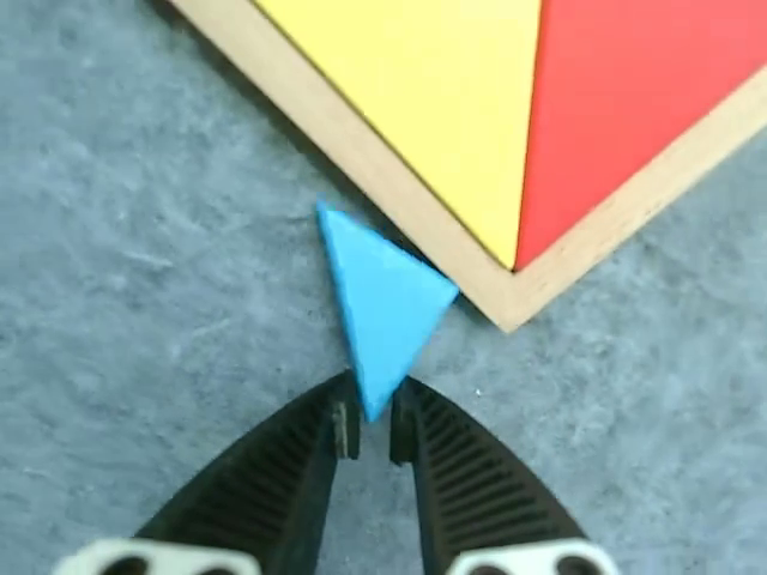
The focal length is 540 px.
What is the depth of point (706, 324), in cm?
12.1
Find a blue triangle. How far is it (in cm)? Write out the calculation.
Pixel: (396, 298)
Opposite edges: (343, 313), (455, 286)
Span in the image = sqrt((455 - 343)^2 + (313 - 286)^2) = 115 px
Real span ≈ 2.3 cm
Distance from the camera = focal length * real span / span in the image = 540 * 2.3 / 115 = 10.8 cm
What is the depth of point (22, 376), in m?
0.130
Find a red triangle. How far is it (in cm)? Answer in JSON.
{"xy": [629, 72], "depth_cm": 9.2}
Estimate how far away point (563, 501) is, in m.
0.141
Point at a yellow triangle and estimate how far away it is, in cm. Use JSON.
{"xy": [435, 71], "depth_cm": 9.4}
